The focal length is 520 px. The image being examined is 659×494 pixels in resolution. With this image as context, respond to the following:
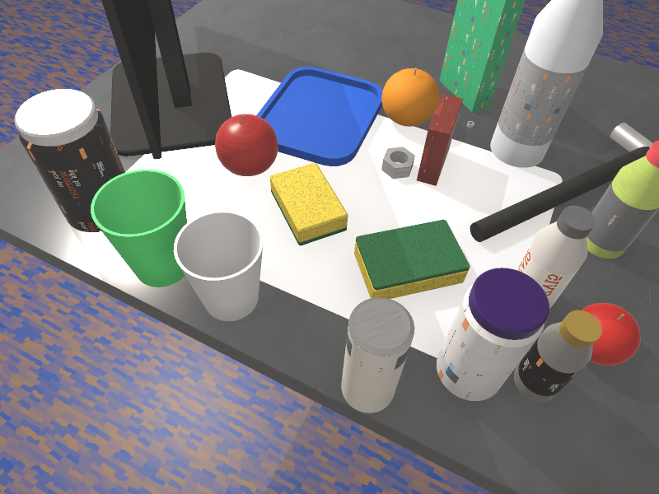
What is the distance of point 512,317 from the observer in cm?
40.6

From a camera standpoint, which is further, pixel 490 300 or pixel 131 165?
pixel 131 165

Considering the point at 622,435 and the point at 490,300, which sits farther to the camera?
the point at 622,435

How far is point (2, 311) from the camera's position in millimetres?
1442

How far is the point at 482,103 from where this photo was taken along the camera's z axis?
0.781 meters

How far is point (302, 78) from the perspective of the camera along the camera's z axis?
822mm

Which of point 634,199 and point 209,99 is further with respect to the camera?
point 209,99

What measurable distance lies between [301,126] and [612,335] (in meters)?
0.481

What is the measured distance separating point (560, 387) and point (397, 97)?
1.392 feet

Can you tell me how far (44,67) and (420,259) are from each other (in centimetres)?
215.2

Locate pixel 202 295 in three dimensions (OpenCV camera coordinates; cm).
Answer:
(-12.7, 4.9, 51.4)

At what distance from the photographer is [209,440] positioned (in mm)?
1246

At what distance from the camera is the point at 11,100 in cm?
199.9

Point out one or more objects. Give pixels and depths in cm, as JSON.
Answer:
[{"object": "hammer", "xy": [565, 188], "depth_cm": 65.8}, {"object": "nut", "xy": [399, 157], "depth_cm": 70.9}, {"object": "can", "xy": [376, 353], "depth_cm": 39.8}, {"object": "tray", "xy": [322, 114], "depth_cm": 76.9}]

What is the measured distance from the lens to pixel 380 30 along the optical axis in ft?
3.017

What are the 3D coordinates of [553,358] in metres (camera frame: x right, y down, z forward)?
(0.196, 0.098, 0.453)

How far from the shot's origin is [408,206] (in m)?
0.667

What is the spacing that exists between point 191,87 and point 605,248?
0.617 metres
